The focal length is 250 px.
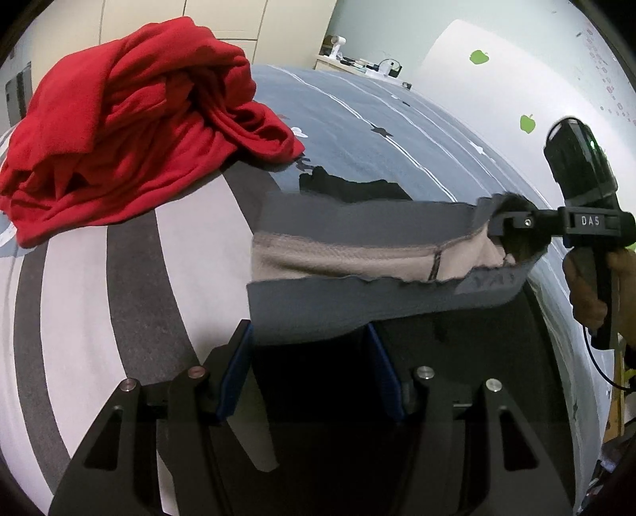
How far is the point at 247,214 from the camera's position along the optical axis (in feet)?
0.534

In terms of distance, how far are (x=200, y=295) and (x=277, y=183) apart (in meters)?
0.115

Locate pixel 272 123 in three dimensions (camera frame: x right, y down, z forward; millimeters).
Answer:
(-39, -127, 203)

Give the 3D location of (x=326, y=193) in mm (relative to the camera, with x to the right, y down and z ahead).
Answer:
(12, -53, 197)

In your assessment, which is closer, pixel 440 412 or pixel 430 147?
pixel 440 412

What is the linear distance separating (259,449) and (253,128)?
242mm

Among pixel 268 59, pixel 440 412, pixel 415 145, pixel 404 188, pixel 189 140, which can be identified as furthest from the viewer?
pixel 268 59

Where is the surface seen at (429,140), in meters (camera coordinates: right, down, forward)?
(0.241, -0.241, 0.418)

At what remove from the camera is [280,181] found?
197 millimetres

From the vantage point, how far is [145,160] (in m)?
0.127

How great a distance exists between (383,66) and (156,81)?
44.11 inches

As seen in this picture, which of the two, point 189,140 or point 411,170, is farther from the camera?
point 411,170

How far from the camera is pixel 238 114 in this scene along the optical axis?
0.188 meters

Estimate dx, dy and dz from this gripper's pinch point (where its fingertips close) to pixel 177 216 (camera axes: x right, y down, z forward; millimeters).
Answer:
(-92, -62, 15)

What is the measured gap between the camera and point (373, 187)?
0.235 m

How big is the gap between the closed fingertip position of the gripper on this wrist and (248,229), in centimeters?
7.2

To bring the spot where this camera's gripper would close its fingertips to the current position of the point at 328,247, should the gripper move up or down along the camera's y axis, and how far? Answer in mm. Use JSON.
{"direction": "up", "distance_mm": 39}

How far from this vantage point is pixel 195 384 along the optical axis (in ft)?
0.207

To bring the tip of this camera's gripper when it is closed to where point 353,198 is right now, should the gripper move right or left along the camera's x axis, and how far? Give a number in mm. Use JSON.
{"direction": "right", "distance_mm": 36}

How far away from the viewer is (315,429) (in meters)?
0.092

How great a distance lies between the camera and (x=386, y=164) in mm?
280

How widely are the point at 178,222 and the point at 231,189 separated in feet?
0.163

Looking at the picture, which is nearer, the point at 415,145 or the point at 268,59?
the point at 415,145

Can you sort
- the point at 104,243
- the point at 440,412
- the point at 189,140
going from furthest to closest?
the point at 189,140, the point at 104,243, the point at 440,412

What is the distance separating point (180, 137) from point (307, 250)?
13.1cm

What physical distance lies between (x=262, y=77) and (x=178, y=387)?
553mm

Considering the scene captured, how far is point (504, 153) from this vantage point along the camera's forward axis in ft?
2.279
